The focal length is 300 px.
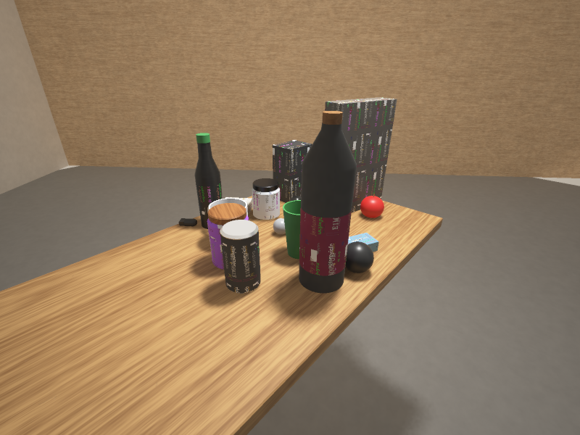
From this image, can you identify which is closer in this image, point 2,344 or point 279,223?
point 2,344

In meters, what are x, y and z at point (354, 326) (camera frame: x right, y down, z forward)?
(0.359, 0.611, 1.685)

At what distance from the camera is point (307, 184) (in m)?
0.477

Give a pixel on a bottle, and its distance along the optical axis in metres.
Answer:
(326,207), 0.475 metres

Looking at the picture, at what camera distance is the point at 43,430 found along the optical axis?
342mm

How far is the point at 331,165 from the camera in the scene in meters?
0.448

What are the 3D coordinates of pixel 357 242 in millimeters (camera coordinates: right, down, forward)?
(134, 49, 594)

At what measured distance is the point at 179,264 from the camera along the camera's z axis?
0.627 m

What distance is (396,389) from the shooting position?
4.457 feet

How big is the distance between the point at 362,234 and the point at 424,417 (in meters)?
1.043

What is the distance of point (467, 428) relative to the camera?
1217 mm

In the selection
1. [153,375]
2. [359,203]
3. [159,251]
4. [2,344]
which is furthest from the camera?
[359,203]

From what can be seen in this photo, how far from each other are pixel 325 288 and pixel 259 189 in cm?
33.0

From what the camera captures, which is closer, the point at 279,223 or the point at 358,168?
the point at 279,223

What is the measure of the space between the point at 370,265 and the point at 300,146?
0.428m

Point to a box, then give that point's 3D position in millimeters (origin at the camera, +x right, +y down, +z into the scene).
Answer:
(288,167), at (-3, -141, 855)

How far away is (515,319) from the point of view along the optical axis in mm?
1745

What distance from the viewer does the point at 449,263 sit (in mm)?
2234

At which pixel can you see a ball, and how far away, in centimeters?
[359, 257], 57.1 centimeters

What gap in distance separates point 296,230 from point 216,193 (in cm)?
24.0
